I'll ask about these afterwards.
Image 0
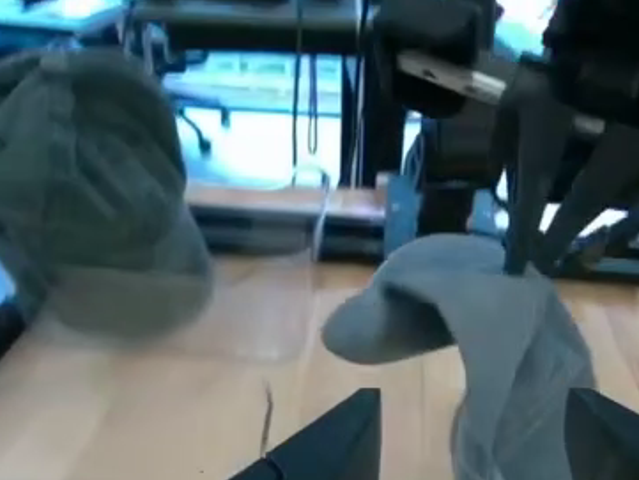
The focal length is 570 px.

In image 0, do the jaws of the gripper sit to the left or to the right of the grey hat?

right

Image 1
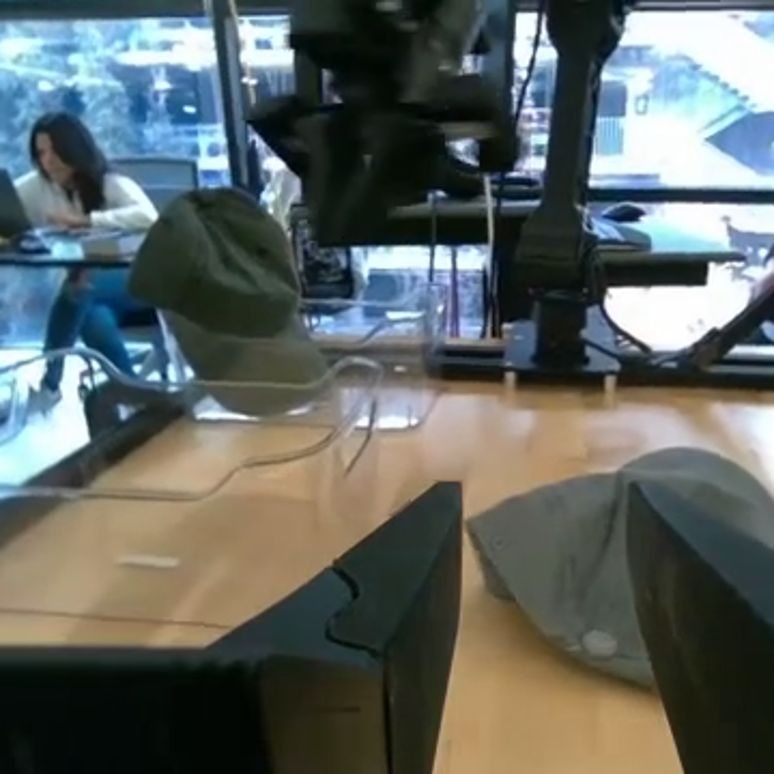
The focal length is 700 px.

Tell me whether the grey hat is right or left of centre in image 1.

right

